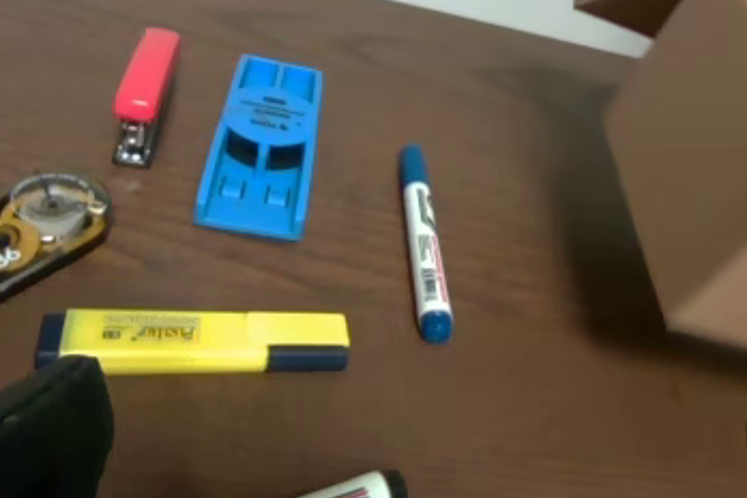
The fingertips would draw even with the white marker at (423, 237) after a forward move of 22.7 cm.
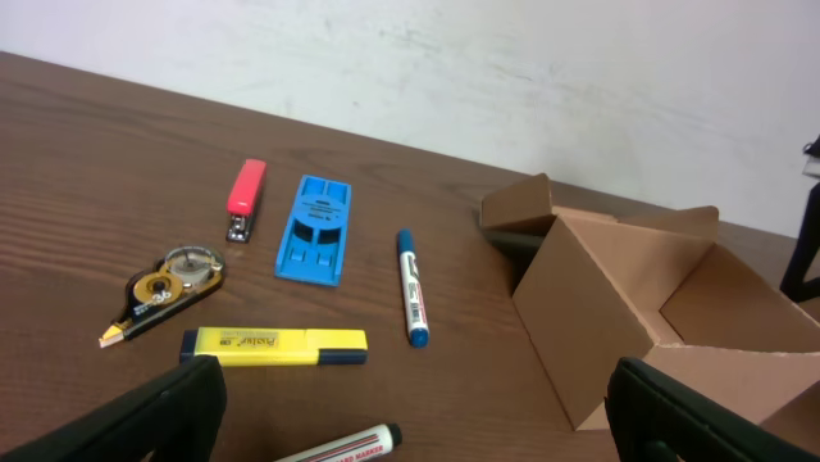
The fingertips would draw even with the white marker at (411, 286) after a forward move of 22.5 cm.
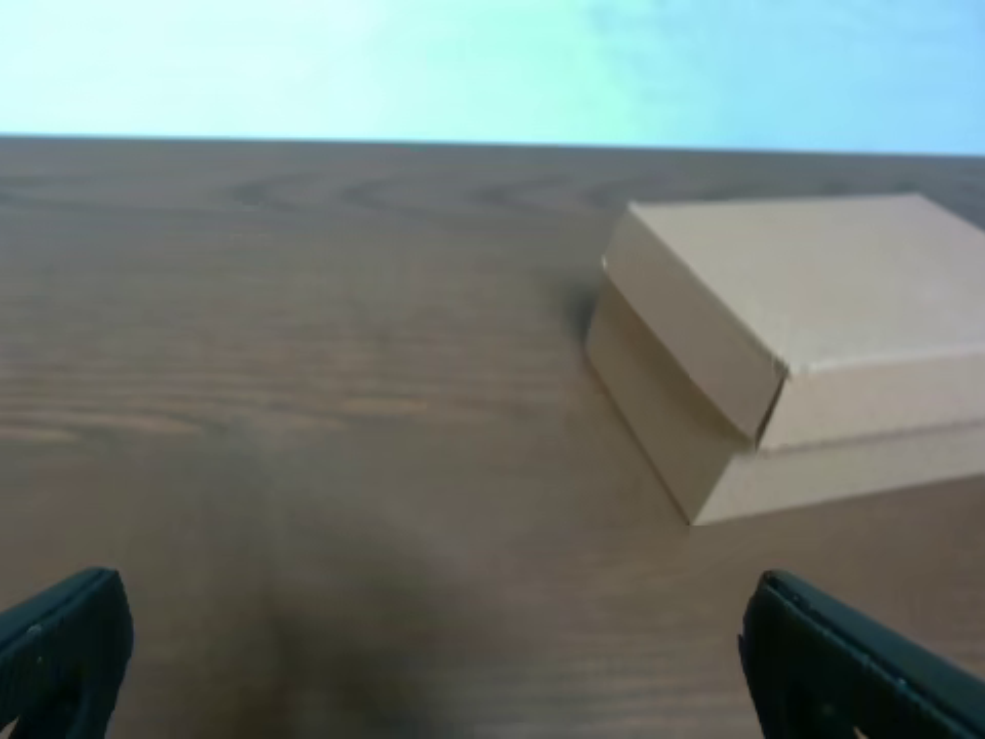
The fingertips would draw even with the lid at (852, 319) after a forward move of 18.6 cm.
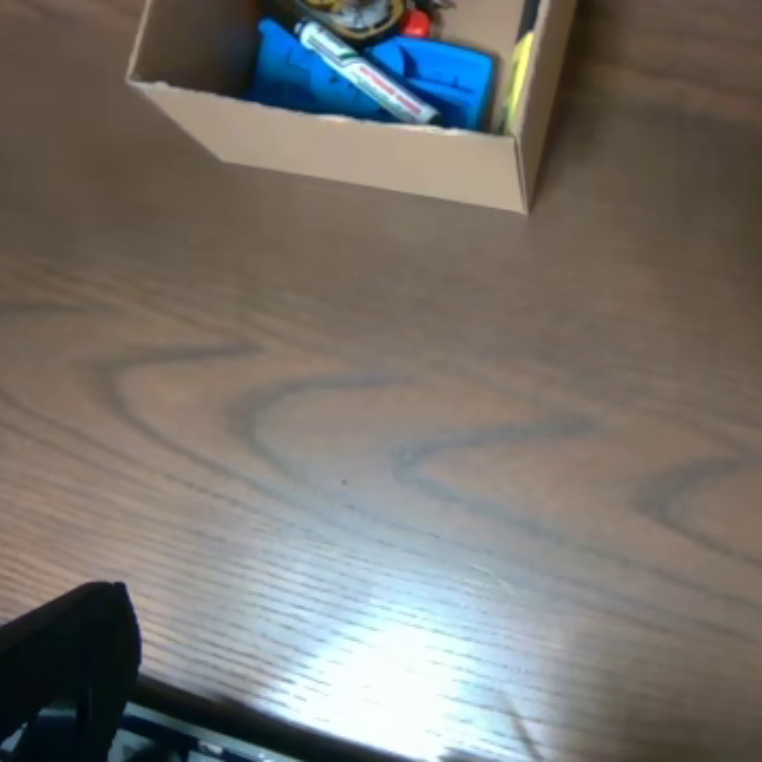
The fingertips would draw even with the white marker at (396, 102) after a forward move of 31.7 cm.
